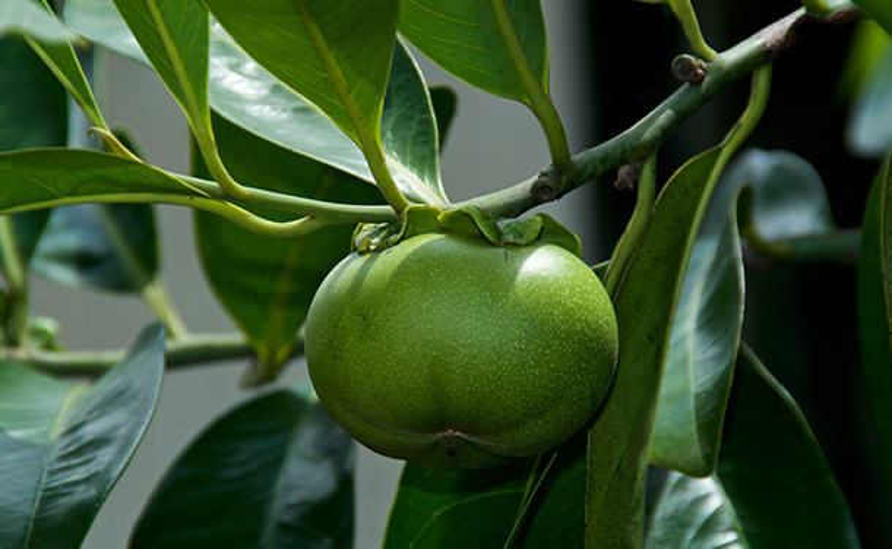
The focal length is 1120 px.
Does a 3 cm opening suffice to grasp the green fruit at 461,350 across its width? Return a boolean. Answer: False
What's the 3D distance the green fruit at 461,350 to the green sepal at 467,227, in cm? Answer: 3.2 cm.
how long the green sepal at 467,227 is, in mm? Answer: 49 mm.
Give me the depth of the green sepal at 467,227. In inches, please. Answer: 9.5 in.
